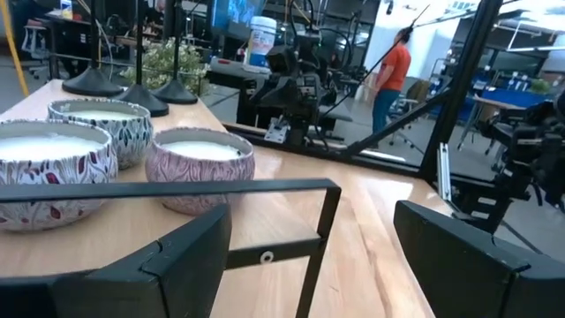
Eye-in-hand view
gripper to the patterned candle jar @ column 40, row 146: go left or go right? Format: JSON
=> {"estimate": "left"}
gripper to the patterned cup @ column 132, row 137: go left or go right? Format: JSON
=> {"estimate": "left"}
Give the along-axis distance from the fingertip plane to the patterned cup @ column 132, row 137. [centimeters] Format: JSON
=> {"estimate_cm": 8.1}
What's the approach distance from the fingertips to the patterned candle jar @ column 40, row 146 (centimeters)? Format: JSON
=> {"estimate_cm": 3.4}
